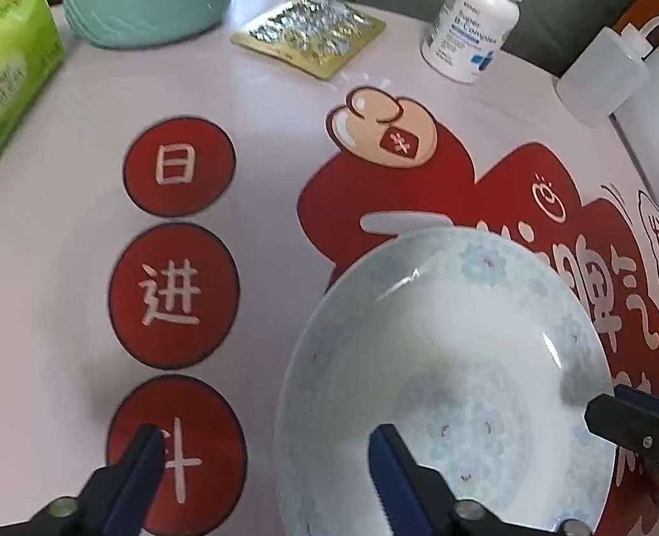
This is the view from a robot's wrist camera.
Need the farther of the surface at (x=88, y=281) and the surface at (x=144, y=452) from the camera.
surface at (x=88, y=281)

Depth reading at the surface at (x=444, y=454) in centimeters?
14.9

the camera and the surface at (x=552, y=105) more than 10 centimetres apart?
yes

